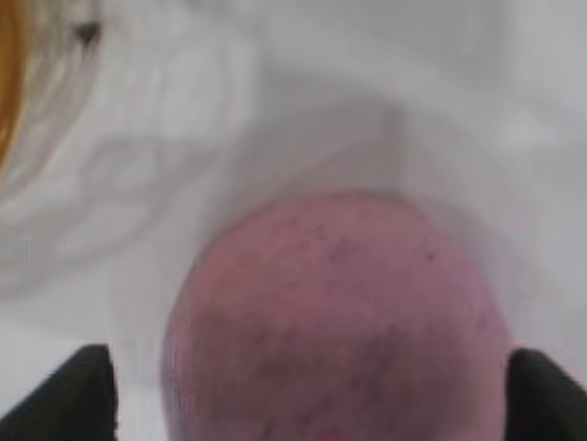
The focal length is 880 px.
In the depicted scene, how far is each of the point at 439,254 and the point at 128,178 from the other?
0.193 feet

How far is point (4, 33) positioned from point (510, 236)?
0.095 metres

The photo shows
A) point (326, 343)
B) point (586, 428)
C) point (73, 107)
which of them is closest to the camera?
point (586, 428)

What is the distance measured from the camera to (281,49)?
0.155 meters

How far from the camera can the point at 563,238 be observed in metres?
0.163

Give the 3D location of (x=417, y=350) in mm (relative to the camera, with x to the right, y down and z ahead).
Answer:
(19, 20, 139)

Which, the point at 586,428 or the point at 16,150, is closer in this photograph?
the point at 586,428

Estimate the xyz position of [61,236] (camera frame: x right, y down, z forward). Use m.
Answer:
(-0.044, 0.003, 0.168)

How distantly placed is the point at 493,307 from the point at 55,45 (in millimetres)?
92

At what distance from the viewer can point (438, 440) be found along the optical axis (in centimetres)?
13.9

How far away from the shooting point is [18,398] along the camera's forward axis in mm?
179

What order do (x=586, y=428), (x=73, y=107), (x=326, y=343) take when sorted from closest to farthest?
(x=586, y=428) < (x=326, y=343) < (x=73, y=107)

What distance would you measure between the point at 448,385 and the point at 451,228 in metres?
0.034

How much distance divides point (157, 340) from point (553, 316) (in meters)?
0.076

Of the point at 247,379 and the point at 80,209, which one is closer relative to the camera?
the point at 247,379

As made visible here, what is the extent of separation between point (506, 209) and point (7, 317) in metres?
0.098

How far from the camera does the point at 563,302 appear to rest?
0.167 metres

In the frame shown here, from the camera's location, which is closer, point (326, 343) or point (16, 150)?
point (326, 343)

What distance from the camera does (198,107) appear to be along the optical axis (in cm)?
15.9

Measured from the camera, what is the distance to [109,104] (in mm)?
160

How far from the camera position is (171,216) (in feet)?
0.545

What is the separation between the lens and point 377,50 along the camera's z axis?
6.08 inches

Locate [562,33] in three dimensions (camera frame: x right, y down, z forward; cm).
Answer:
(4.7, -3.3, 15.2)
